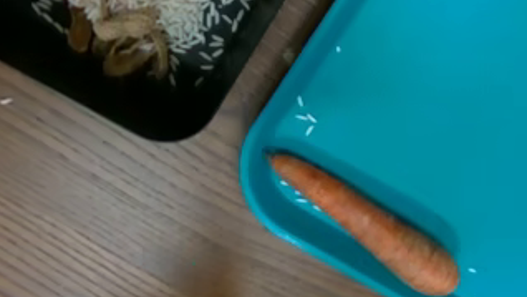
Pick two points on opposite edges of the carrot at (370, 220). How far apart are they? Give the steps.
Real size ≈ 11.4 cm
Edges: (297, 158), (452, 289)
Size in the image = √((452 - 297)² + (289 - 158)²) = 203 px
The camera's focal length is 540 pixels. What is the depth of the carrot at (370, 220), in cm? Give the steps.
Depth = focal length · real size / size in the image = 540 · 11.4 / 203 = 30.3 cm
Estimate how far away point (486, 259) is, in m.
0.32
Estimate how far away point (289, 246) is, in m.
0.32
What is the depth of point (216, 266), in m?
0.32
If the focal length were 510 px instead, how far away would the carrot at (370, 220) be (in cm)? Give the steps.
Depth = focal length · real size / size in the image = 510 · 11.4 / 203 = 28.6 cm
